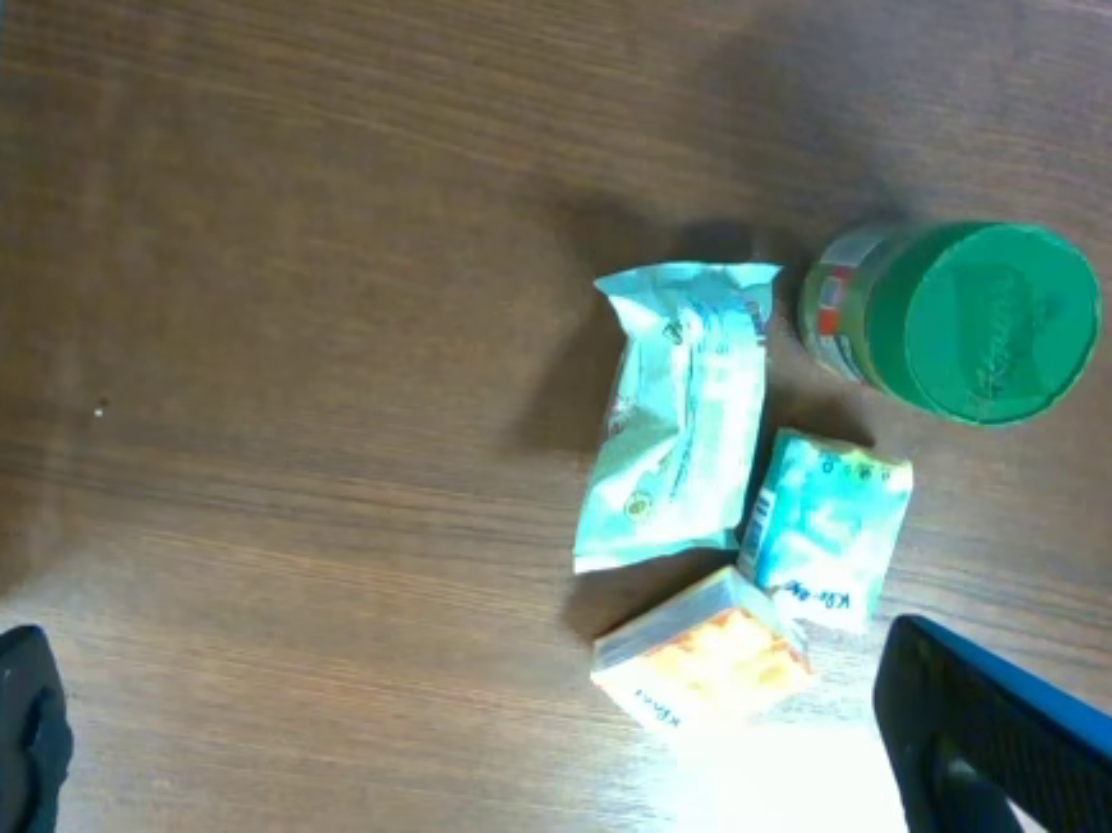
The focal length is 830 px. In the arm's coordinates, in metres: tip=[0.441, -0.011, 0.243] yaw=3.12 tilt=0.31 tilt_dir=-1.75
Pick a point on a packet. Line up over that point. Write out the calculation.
Packet: at (663, 509)
Going straight down, the gripper lands at: (444, 366)
Offset right in the picture ≈ 0.083 m
Offset up in the picture ≈ -0.049 m
Picture right, in the arm's axes = (cos(yaw), sin(yaw)) = (cos(3.12), sin(3.12)) = (-1.000, 0.022)
Picture up, in the arm's axes = (-sin(yaw), cos(yaw)) = (-0.022, -1.000)
Move = offset right · picture right + offset up · picture up = 0.083 · (-1.000, 0.022) + (-0.049) · (-0.022, -1.000) = (-0.082, 0.051) m
Target = tip + move = (0.441, -0.011) + (-0.082, 0.051) = (0.359, 0.040) m
Length of the move = √((-0.082)² + 0.051²) = 0.097 m
Lined up already (within 0.02 m)? 0.097 ≥ 0.02, so no
